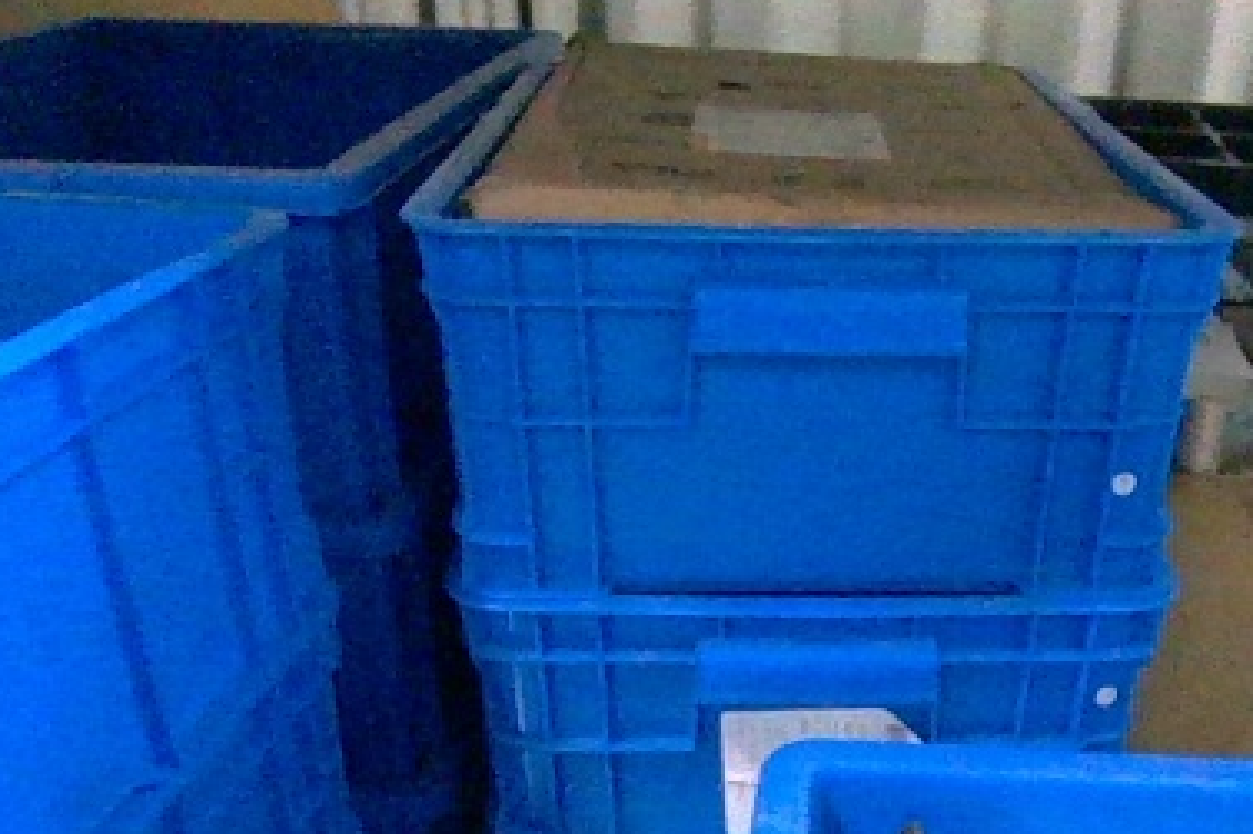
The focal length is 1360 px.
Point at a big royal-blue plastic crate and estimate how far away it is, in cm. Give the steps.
Position in the image: (689, 407)
Edges: (442, 338), (1190, 342)
Apparent size = sqrt((1190 - 442)^2 + (342 - 338)^2) = 748 px
True size ≈ 29.5 cm
Depth = focal length * true size / apparent size = 1360 * 29.5 / 748 = 53.6 cm
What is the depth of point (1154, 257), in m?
0.523
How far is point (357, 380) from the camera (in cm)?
58.1
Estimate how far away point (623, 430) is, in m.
0.540
